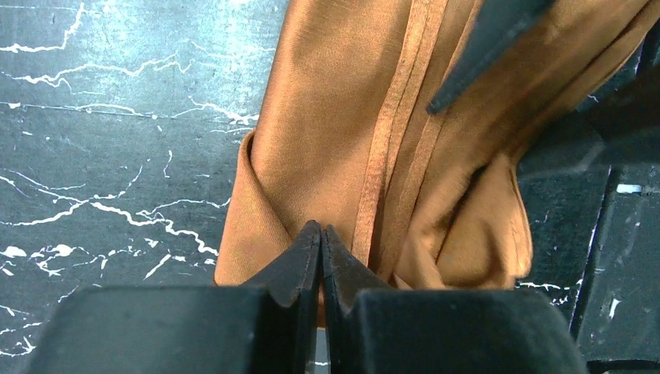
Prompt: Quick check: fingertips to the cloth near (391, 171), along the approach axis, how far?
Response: 2.8 cm.

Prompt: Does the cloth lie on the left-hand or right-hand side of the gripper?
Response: Right.

